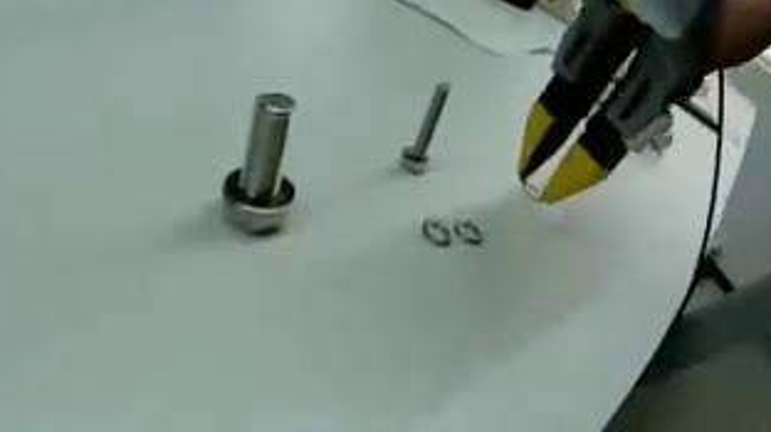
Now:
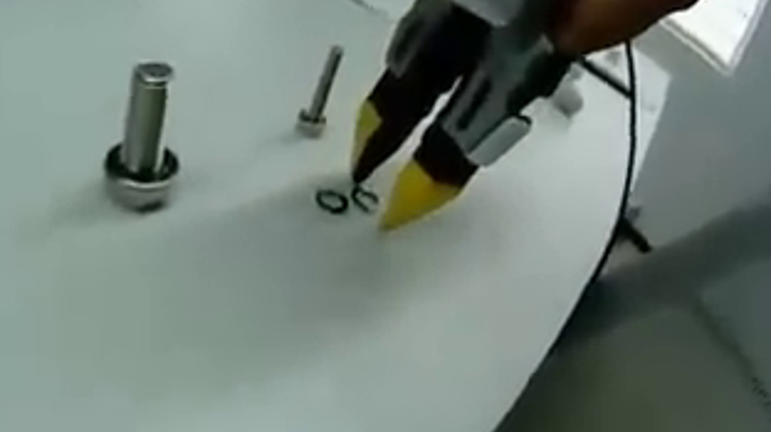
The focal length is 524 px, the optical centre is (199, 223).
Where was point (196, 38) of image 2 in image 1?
[305, 68]
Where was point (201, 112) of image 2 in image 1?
[312, 141]
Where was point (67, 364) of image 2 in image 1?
[182, 382]
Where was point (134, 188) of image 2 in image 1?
[251, 213]
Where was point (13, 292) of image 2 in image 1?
[130, 310]
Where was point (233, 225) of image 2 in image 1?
[344, 254]
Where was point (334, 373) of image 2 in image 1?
[436, 403]
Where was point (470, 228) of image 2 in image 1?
[571, 259]
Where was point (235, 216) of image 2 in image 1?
[347, 245]
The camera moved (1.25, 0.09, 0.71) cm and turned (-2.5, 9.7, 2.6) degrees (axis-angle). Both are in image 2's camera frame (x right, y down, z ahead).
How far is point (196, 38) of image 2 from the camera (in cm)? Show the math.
In image 1: (305, 68)
Lens distortion: too large to triangulate
Estimated depth ≈ 40.6 cm
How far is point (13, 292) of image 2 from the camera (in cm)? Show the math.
In image 1: (130, 310)
Lens distortion: too large to triangulate
Estimated depth ≈ 20.7 cm
